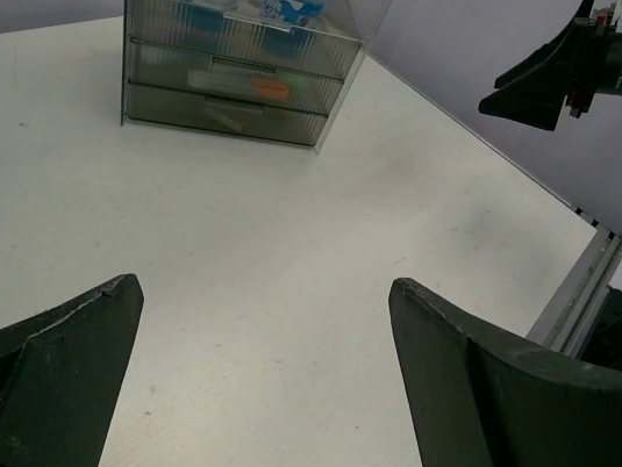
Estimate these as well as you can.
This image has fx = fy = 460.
> Give the depth of the spot at pixel 26,445 relative to the camera. Use cm. Reply in plain English.
8 cm from the camera.
> What's the z-distance of the spot at pixel 491,186 from the camera, in cm? Reply in plain English.
Approximately 69 cm.
> What's the camera's distance to the spot at pixel 398,69, in cm? Reply in plain English.
Looks like 89 cm.
